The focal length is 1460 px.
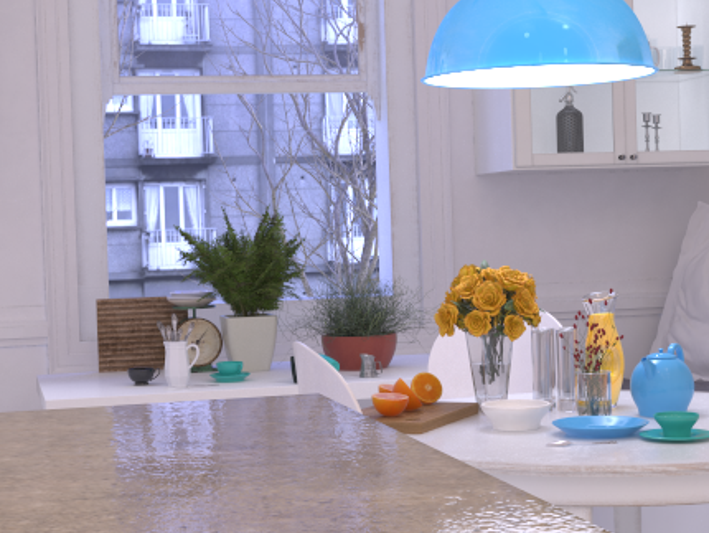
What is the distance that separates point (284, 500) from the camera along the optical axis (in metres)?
1.24

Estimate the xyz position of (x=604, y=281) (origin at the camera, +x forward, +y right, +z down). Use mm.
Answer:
(5468, 931, 55)

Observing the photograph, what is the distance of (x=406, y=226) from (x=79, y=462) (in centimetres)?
388

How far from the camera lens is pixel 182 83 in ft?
17.0

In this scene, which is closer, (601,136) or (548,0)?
(548,0)

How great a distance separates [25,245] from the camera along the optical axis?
4.94 metres

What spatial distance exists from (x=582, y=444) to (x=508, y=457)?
205 millimetres

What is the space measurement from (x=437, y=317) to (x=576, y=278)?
86.1 inches

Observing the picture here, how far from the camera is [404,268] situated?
17.4 feet

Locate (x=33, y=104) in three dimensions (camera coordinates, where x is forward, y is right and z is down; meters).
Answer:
(4.94, -1.09, -0.55)

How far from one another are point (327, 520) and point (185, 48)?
13.8 feet

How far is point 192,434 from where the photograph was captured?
165 cm

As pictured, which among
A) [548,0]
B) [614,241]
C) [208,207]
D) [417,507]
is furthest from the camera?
[208,207]

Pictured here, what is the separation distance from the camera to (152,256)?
27.5ft

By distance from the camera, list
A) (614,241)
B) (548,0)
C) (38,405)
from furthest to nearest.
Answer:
(614,241) → (38,405) → (548,0)

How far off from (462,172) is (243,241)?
1.05 metres

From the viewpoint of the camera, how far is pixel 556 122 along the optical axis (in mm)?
4984

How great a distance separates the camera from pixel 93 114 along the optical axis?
5026 millimetres

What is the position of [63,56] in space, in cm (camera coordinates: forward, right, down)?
(496, -99, -71)

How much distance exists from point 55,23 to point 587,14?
2271 mm

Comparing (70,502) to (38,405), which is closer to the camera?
(70,502)

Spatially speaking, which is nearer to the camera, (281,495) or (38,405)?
(281,495)

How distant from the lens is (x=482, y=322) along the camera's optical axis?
3.28 meters
